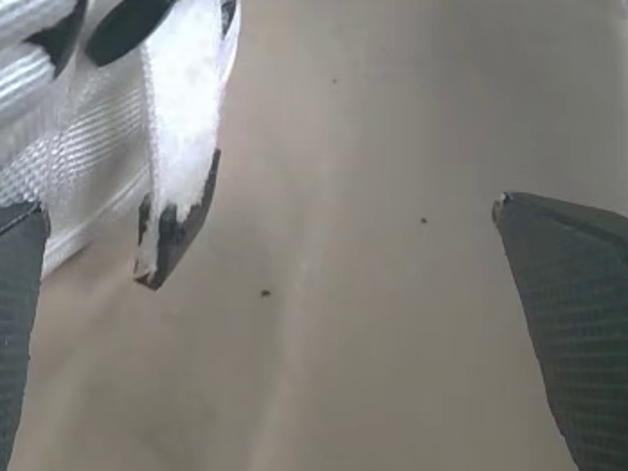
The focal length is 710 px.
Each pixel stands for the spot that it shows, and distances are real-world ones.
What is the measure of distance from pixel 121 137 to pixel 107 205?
0.02 m

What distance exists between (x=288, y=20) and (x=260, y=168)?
0.194 feet

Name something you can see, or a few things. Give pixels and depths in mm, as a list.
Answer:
- loose strap (161, 31): 89 mm

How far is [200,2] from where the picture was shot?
9.3cm

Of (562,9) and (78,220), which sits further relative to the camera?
(562,9)

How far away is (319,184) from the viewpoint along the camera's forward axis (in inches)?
6.80

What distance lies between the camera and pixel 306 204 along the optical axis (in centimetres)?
16.8

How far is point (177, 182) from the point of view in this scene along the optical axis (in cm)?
10.8

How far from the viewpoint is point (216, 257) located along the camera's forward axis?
0.15 metres

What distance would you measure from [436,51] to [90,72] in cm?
14.8

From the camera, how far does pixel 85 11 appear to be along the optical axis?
81 mm

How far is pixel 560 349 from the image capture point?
3.57 inches

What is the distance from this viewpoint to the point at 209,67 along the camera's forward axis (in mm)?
102

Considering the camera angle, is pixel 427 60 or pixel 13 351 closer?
pixel 13 351

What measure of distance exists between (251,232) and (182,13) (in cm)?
7.2

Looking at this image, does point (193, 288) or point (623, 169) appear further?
point (623, 169)

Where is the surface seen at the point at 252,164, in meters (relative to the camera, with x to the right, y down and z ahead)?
(-0.015, -0.017, 0.168)

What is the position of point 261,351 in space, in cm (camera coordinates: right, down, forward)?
(-1.0, 2.2, 14.1)
